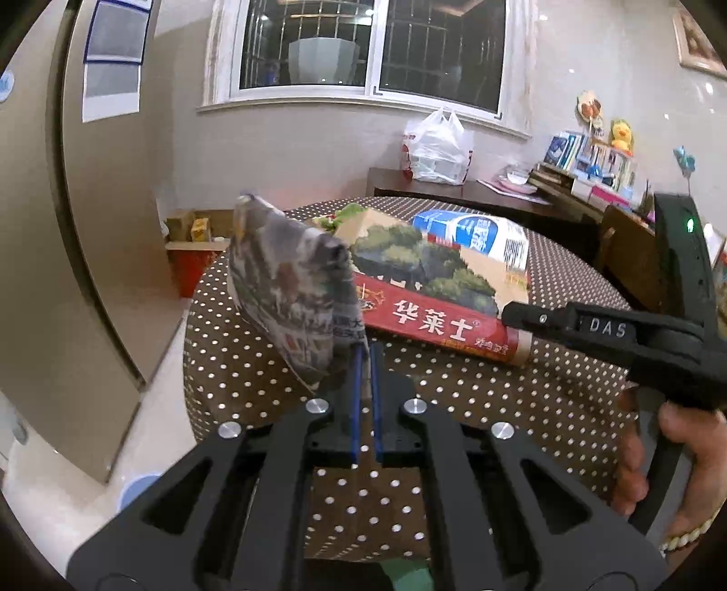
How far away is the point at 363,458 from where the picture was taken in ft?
0.393

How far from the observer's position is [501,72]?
0.968 meters

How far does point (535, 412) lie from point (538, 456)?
123 millimetres

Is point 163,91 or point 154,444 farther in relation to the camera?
point 163,91

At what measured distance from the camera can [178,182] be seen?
1105mm

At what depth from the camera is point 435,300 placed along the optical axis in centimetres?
18.4

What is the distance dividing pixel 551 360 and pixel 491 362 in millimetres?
60

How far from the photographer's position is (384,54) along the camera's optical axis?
0.950 meters

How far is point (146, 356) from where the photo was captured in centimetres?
77.1

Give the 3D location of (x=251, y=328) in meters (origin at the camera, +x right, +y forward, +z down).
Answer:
(-0.083, 0.192, 0.033)

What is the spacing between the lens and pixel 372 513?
9.5cm

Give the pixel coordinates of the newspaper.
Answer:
(296, 291)

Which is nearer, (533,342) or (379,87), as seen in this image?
(533,342)

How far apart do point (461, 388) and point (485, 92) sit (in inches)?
56.21

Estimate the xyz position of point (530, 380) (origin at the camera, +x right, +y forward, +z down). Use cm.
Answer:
(11.9, 16.8, 7.0)

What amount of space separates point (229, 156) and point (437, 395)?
130.0 centimetres

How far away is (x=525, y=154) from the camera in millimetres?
1115

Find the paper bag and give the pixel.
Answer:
(432,291)

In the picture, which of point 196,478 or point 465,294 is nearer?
point 196,478
